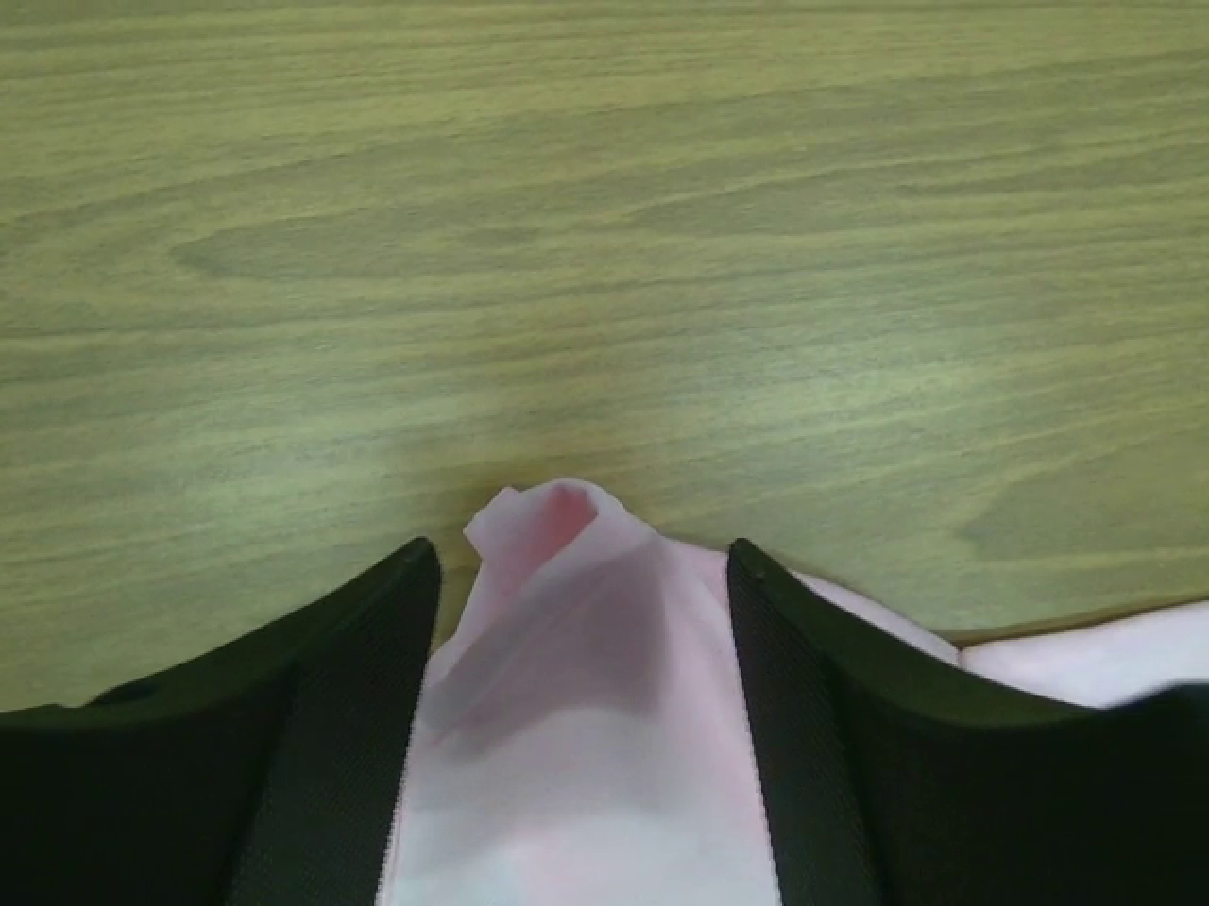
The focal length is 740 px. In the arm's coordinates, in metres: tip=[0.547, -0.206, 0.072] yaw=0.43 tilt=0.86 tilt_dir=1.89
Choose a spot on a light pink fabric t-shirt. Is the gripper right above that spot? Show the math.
Light pink fabric t-shirt: at (580, 774)
Going straight down, the gripper lands at: (563, 528)
Gap right in the picture ≈ 0.004 m
Gap up in the picture ≈ -0.068 m
Picture right, in the arm's axes = (cos(yaw), sin(yaw)) = (cos(0.43), sin(0.43)) = (0.909, 0.417)
Picture up, in the arm's axes = (-sin(yaw), cos(yaw)) = (-0.417, 0.909)
Move = gap right × picture right + gap up × picture up = 0.004 × (0.909, 0.417) + (-0.068) × (-0.417, 0.909) = (0.032, -0.060) m
Goal = tip + move = (0.547, -0.206) + (0.032, -0.060) = (0.579, -0.266) m
Length of the move = √(0.032² + (-0.060)²) = 0.068 m
Lined up (within 0.02 m)? 0.068 ≥ 0.02, so no
